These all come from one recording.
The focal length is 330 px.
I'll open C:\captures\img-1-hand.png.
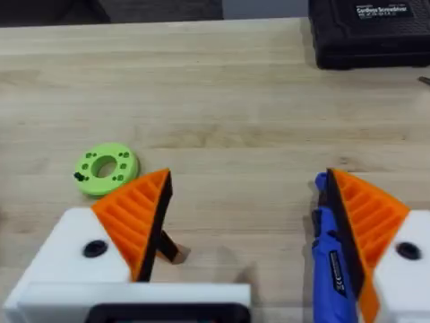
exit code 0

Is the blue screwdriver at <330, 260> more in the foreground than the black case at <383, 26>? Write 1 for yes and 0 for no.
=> 1
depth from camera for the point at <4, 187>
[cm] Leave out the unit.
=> 52.3
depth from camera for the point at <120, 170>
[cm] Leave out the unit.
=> 48.8
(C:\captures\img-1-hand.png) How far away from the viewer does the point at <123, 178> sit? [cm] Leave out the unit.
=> 48.9
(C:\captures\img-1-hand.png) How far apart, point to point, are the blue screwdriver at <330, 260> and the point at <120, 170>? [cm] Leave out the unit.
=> 31.1
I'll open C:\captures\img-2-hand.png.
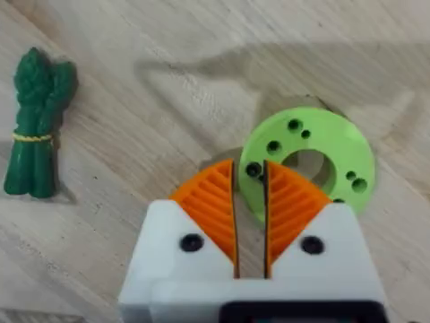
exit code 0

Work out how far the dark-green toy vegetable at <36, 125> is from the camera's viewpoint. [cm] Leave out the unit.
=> 22.4
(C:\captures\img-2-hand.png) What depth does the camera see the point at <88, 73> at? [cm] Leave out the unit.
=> 23.2
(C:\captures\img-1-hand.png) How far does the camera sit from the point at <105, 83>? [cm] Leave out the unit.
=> 61.4
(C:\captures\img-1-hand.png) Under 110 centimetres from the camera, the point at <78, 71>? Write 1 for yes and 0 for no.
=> 1
